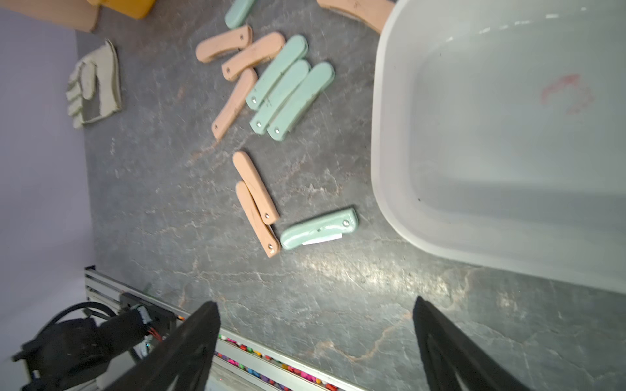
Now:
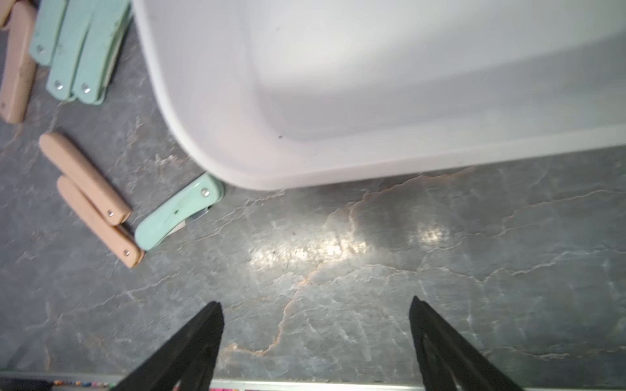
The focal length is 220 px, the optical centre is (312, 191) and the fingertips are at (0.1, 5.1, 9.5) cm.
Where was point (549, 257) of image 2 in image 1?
out of view
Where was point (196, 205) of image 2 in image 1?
[336, 230]
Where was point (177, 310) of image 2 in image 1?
[292, 299]
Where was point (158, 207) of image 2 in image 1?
[302, 221]
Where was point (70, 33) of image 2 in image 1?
[278, 94]
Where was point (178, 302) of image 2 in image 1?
[294, 294]
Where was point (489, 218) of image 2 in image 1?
[615, 323]
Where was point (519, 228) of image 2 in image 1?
out of view
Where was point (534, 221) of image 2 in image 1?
out of view
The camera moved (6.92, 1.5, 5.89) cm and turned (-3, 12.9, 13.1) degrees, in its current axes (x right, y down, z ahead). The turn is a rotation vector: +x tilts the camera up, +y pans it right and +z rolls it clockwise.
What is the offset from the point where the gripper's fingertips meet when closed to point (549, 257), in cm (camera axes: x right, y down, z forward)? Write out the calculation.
Same point in image 1: out of view, so can't triangulate
Estimated depth ~ 13.0 cm
Right of the camera ~ 14.1 cm
Down from the camera ~ 3.7 cm
Offset = (right, down, depth) - fingertips = (14.1, 3.7, 13.0) - (0.1, 5.1, 9.5) = (14.0, -1.4, 3.5) cm
If I closed now, would that point be between the fingertips? no
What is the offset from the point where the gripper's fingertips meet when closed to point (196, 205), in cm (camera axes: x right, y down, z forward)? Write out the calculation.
Same point in image 1: (336, 230)
Lens distortion: small
With the camera's turn undone = (336, 230) rotated by (3, -12.9, -13.1) degrees = (294, 217)
Disparity in x = 294 - 196 = 98 px
Pixels from centre = 294 - 312 = -18 px
Depth = (focal length * move right - pixels from centre * move ahead) / disparity = (220 * 6.92 - (-18) * 5.89) / 98 = (1522.4 - (-106.02)) / 98 = 1628.42 / 98 = 16.6 cm
Right of the camera = (x - centre x) * depth / focal length = (196 - 312) * 16.6 / 220 = -8.8 cm
Down from the camera = (y - centre y) * depth / focal length = (205 - 191) * 16.6 / 220 = 1.1 cm
Offset = (right, down, depth) - fingertips = (-8.8, 1.1, 16.6) - (0.1, 5.1, 9.5) = (-8.9, -4.0, 7.1) cm
If I closed now, would that point be between the fingertips? no
